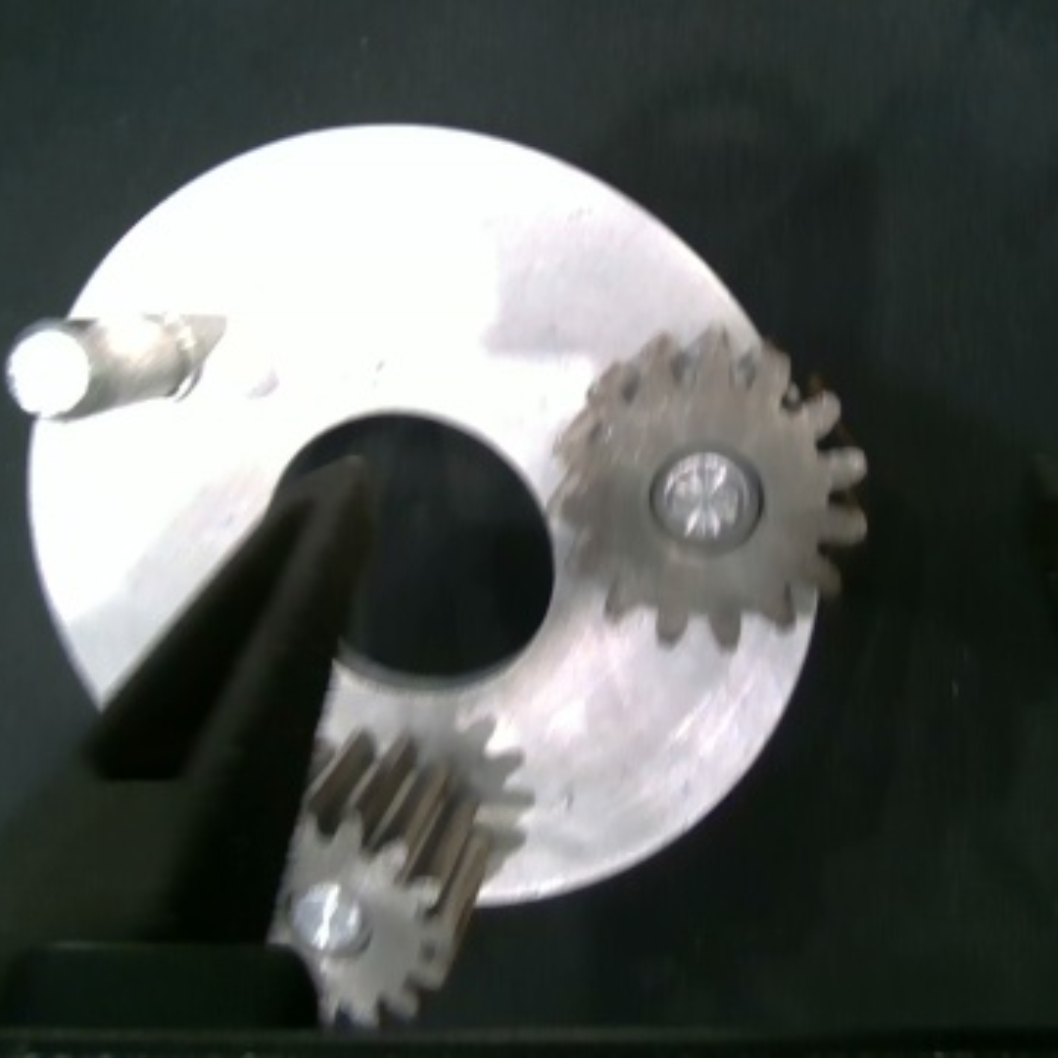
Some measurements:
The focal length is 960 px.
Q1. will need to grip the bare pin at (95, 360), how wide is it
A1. I'd put it at 1.3 cm.

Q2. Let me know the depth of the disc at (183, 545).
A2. Approximately 16.7 cm.

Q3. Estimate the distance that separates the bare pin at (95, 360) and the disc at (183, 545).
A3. 4.3 cm

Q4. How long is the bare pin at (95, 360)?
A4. close to 3.0 cm

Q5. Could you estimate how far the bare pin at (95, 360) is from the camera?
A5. Its depth is about 13.3 cm.

